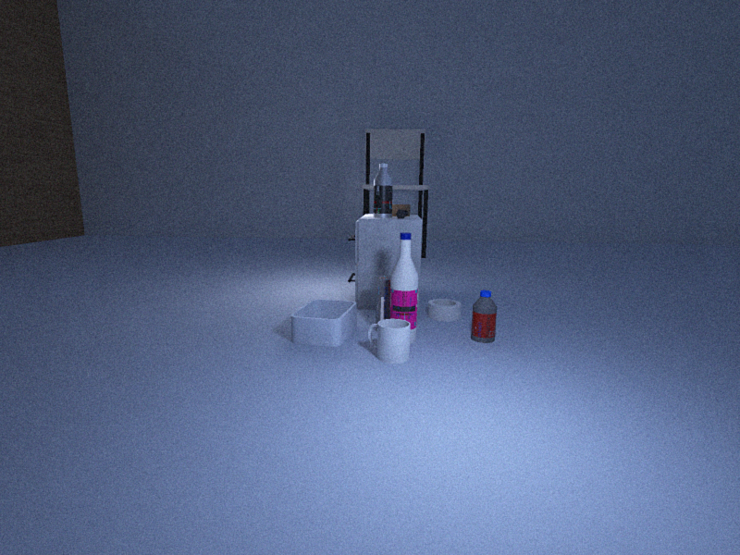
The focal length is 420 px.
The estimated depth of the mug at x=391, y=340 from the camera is one thousand fourteen millimetres.
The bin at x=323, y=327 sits one thousand one hundred twenty-seven millimetres from the camera.
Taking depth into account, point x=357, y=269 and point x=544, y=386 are seven hundred fifty-seven millimetres apart.
